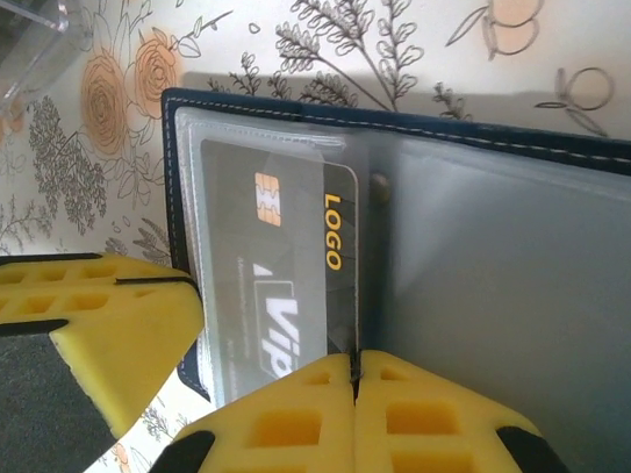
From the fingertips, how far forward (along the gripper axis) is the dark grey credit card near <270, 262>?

0.021 m

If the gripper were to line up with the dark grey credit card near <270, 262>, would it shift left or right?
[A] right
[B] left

[B]

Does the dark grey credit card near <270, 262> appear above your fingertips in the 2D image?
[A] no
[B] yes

[B]

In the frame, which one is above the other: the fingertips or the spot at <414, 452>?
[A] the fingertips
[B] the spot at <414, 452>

[A]

